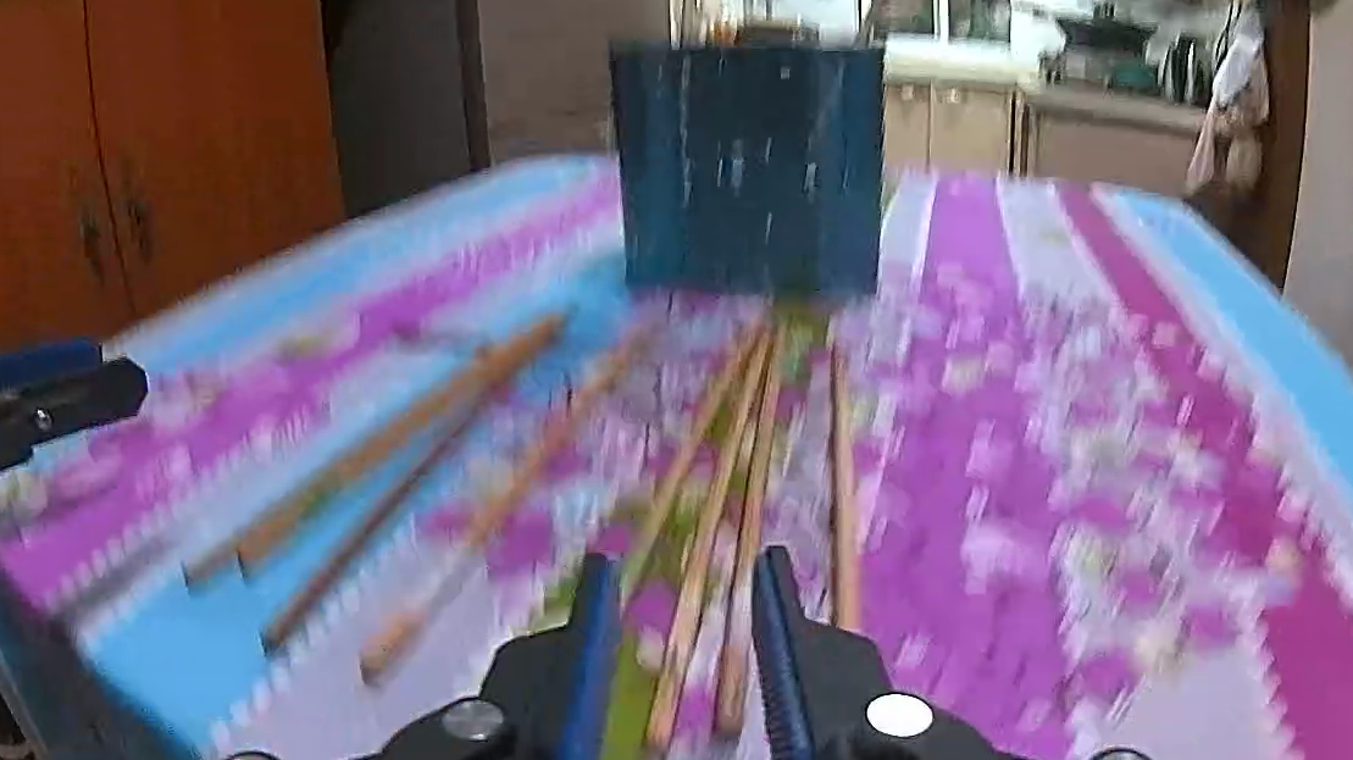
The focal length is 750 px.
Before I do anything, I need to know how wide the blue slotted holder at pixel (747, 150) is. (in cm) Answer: 13.9 centimetres
